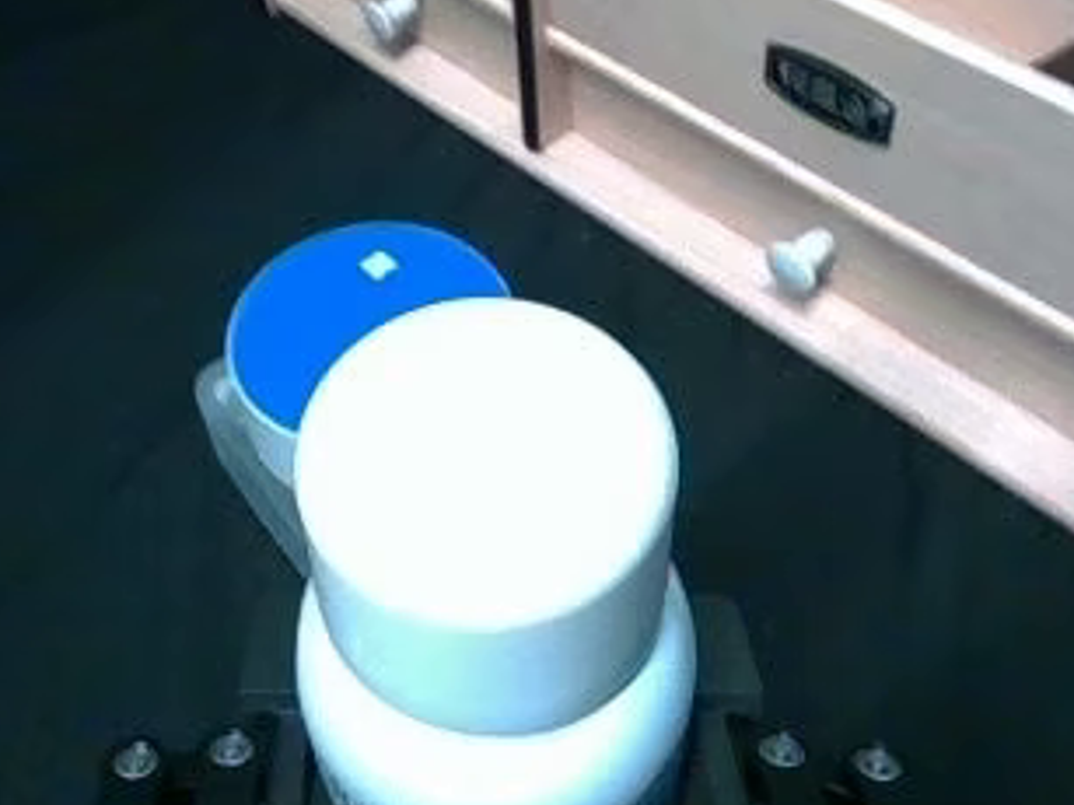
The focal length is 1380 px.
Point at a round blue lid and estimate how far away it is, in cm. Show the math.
Location: (351, 281)
Opposite edges: (232, 376), (454, 236)
Apparent size = √((454 − 232)² + (376 − 236)²) = 262 px
Actual size ≈ 5.0 cm
Depth = focal length × actual size ÷ apparent size = 1380 × 5.0 ÷ 262 = 26.3 cm
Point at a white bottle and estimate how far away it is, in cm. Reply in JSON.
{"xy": [498, 649], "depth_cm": 11.7}
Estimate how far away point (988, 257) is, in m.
0.259
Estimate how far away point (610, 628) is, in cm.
12.1
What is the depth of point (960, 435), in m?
0.285
